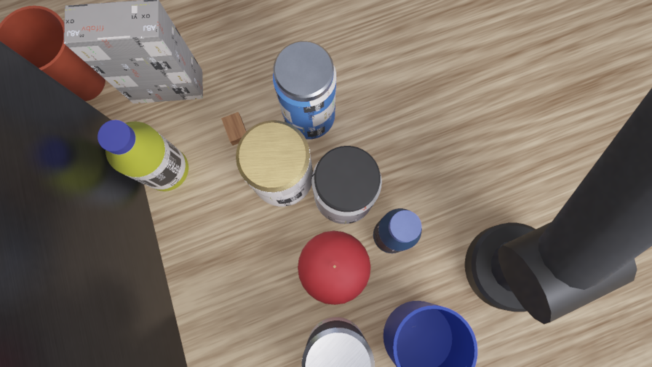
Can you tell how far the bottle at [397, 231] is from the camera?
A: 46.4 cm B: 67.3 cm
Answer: A: 46.4 cm
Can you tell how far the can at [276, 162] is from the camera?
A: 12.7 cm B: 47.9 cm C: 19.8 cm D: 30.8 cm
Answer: B: 47.9 cm
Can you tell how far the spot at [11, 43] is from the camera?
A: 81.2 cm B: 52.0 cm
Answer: B: 52.0 cm
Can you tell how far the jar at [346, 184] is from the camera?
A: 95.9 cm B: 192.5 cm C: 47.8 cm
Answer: C: 47.8 cm
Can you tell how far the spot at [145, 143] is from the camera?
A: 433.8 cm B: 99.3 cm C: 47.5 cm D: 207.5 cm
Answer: C: 47.5 cm
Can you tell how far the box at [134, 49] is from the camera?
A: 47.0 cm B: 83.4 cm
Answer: A: 47.0 cm
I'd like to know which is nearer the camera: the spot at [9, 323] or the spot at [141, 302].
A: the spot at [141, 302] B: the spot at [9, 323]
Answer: B: the spot at [9, 323]
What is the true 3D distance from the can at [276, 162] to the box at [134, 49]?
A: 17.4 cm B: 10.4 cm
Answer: A: 17.4 cm
